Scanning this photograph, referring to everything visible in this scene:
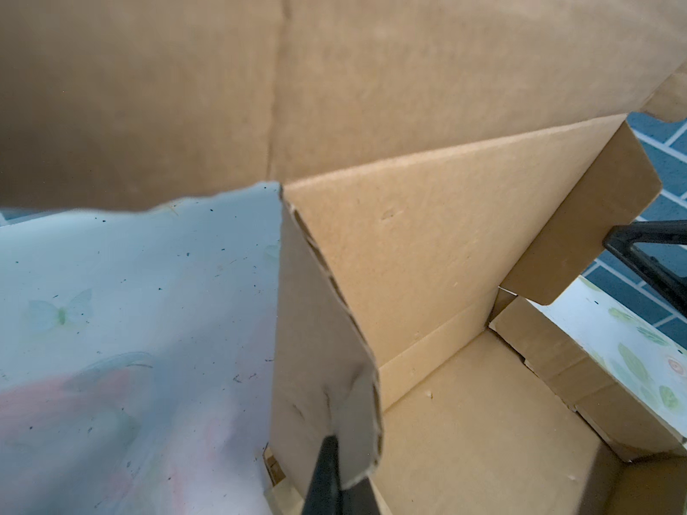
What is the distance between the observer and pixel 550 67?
0.087 meters

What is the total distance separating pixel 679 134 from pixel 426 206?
0.555 metres

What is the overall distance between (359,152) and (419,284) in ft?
0.333

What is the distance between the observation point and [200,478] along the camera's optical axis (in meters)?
0.182

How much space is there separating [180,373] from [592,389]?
387 mm

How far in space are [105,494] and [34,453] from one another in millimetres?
53

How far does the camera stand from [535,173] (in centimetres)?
16.0

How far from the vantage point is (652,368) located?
38.4 centimetres

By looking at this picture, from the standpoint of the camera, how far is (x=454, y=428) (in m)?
0.264

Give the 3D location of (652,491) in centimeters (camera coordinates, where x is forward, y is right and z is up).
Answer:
(23.0, 25.6, -18.0)

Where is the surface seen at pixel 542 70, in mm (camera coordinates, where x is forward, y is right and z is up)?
(86, 55, 48)

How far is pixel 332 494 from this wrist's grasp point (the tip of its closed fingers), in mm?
26

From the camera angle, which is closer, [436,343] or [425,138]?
[425,138]

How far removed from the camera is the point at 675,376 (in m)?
0.386

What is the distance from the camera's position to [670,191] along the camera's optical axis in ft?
1.450

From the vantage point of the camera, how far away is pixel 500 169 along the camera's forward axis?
116 mm

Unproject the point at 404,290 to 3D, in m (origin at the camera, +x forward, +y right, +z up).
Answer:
(0.145, 0.030, -0.016)

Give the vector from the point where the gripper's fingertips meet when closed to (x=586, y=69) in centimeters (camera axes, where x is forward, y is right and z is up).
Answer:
(1.1, 8.1, 11.4)

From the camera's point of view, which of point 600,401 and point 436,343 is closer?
point 436,343

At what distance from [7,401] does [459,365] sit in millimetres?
373

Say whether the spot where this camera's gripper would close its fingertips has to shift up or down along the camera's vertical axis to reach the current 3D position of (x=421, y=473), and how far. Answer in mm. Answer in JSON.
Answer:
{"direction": "down", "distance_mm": 113}

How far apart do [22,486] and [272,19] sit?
26.8 centimetres

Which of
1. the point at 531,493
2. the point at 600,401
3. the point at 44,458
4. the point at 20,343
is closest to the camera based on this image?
the point at 44,458

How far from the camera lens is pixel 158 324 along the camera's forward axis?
0.244m

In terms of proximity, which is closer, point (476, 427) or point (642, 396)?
point (476, 427)

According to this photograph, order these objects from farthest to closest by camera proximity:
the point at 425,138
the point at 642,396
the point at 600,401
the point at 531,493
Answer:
1. the point at 642,396
2. the point at 600,401
3. the point at 531,493
4. the point at 425,138

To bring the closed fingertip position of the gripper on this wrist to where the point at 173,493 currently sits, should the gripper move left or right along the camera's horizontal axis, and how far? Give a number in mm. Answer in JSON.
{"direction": "left", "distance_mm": 107}
